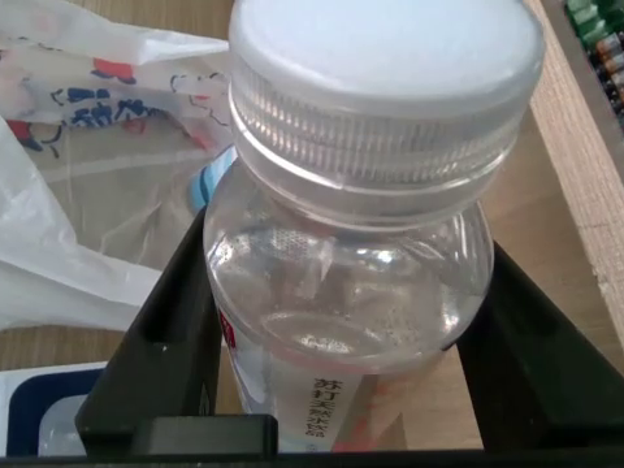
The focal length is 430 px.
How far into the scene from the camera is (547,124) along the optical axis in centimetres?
24.4

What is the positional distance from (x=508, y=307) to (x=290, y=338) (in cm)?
4.4

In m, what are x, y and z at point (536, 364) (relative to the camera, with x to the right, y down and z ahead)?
(0.038, 0.022, 0.072)

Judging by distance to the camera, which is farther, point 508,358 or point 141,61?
point 141,61

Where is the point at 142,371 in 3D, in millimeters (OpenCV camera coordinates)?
(-29, 24, 72)

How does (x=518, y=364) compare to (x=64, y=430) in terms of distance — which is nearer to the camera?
(x=518, y=364)

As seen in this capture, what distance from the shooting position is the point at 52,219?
0.538ft

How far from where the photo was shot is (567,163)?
233 millimetres

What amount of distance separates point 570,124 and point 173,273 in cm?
23.6

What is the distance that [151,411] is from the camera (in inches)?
2.60

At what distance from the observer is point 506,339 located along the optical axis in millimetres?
78

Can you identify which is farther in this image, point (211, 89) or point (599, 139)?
point (211, 89)

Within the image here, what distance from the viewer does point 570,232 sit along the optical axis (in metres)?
0.231

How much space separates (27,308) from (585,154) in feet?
0.991

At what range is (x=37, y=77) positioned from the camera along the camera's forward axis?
25.7 centimetres

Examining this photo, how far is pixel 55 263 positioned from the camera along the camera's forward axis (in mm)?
173

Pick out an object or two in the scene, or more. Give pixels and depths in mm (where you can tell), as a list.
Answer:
- scanner (14, 416): 178 mm
- bottle (359, 234)

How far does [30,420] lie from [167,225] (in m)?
0.167
